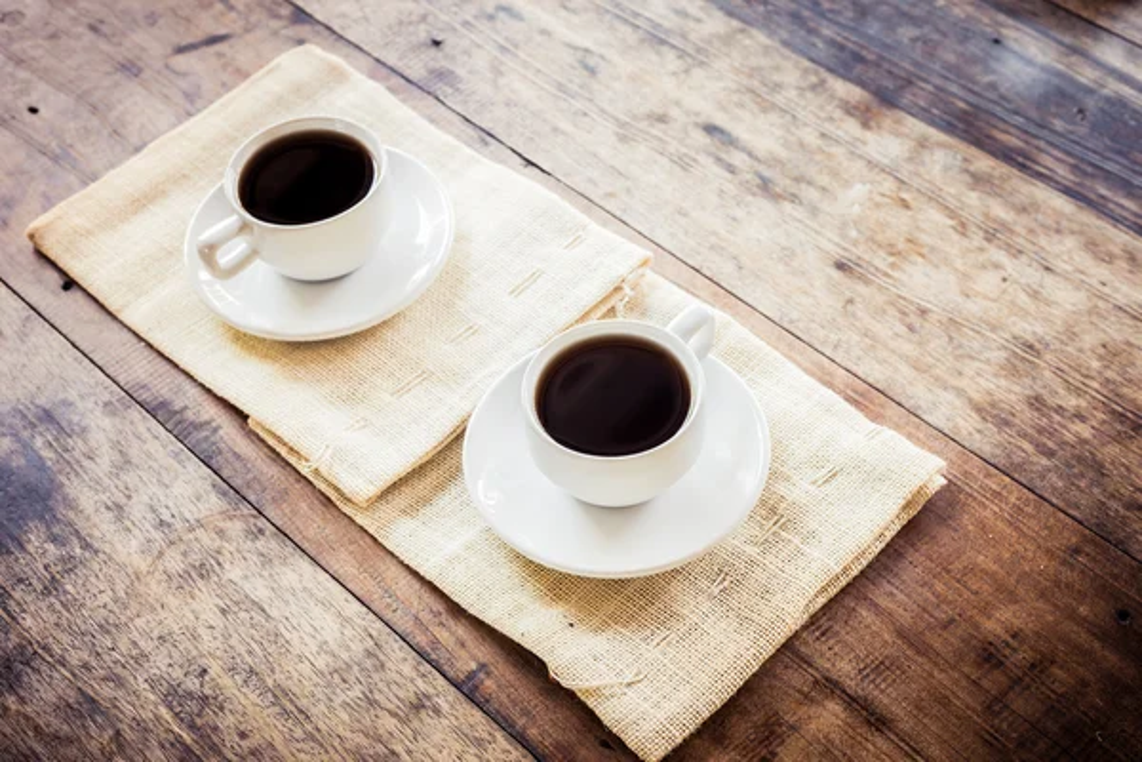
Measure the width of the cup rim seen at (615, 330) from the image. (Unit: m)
0.084 metres
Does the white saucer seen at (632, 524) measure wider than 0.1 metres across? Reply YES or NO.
YES
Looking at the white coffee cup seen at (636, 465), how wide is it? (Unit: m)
0.087 metres
